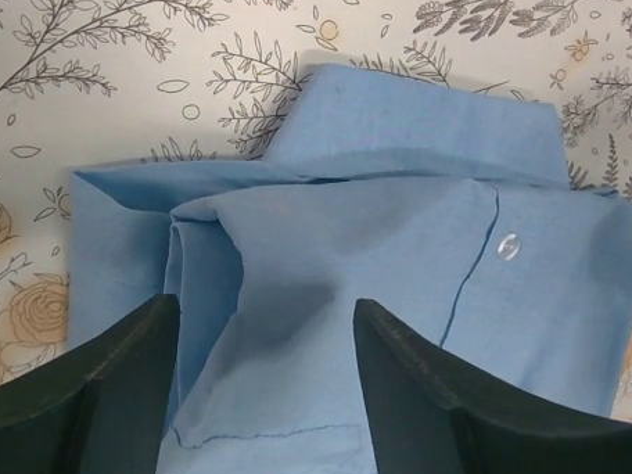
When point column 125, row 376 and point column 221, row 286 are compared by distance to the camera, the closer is point column 125, row 376.
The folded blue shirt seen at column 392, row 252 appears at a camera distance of 20.3 centimetres.
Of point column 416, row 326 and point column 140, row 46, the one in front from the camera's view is point column 140, row 46.
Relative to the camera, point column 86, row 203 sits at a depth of 18.3 centimetres.
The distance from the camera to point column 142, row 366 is 10.9 centimetres.
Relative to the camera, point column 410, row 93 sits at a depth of 22.0 centimetres.
